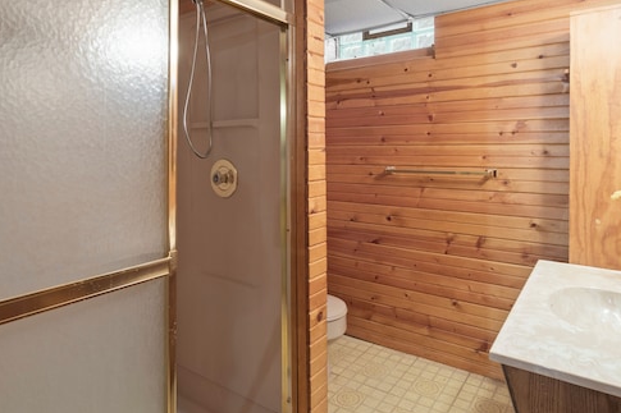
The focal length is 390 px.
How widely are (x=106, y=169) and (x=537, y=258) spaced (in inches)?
82.2

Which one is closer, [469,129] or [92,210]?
[92,210]

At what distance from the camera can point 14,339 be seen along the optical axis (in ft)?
3.02

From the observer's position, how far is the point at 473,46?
2.17m

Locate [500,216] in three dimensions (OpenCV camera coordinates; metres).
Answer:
(1.08, 0.06, 2.18)

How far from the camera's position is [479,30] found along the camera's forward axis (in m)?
2.14

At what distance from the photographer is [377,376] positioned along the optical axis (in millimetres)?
2382

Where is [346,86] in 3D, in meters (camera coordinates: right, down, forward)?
(0.26, -0.86, 2.71)

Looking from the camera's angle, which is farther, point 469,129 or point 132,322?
point 469,129

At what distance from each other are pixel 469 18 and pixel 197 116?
1.63 meters

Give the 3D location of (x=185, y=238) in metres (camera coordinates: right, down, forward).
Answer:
(-0.68, 0.17, 2.15)

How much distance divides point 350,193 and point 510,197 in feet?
3.46

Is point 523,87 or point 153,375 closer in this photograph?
point 153,375

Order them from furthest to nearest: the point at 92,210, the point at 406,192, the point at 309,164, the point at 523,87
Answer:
the point at 406,192, the point at 523,87, the point at 309,164, the point at 92,210

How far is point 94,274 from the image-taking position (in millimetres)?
1041

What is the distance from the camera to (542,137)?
201 centimetres

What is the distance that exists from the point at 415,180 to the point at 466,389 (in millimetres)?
1244

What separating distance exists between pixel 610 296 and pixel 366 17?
1923 millimetres

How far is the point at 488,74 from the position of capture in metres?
2.13

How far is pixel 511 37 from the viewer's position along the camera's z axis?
205cm

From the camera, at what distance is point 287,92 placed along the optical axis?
160cm

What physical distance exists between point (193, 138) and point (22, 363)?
1.33 metres

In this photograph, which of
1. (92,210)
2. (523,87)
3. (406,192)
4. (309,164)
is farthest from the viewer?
(406,192)
